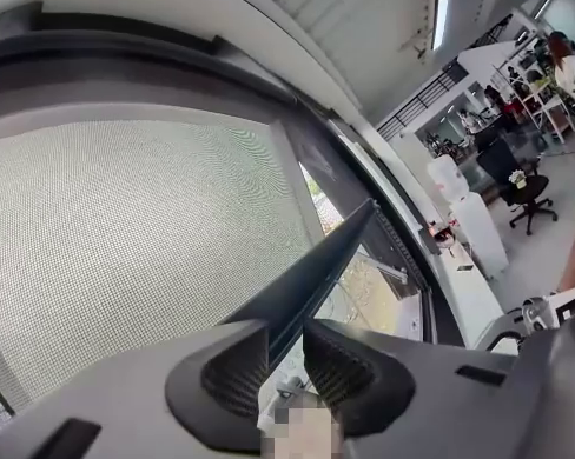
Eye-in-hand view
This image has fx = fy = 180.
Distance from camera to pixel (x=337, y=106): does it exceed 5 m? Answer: Nope.
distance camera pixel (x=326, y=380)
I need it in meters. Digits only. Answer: 0.07
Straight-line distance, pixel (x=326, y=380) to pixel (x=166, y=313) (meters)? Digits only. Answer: 0.28
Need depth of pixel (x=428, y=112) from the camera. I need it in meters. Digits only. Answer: 3.98
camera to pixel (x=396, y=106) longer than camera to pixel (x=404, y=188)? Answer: Yep.
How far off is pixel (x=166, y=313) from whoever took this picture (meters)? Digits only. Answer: 0.24
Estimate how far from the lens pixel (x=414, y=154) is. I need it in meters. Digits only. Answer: 2.33
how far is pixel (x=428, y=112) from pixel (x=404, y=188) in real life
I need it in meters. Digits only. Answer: 3.96
